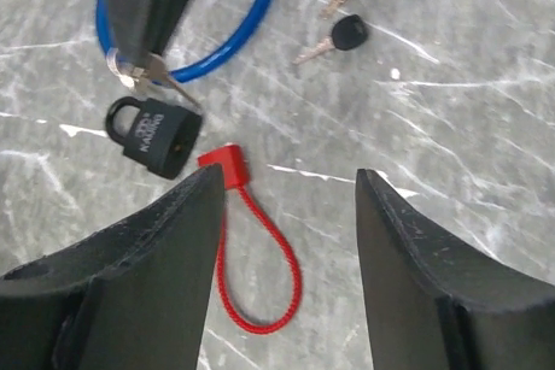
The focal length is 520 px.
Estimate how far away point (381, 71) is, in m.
0.393
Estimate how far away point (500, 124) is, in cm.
35.6
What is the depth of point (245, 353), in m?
0.370
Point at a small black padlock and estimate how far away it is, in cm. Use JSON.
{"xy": [153, 137], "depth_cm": 41.0}
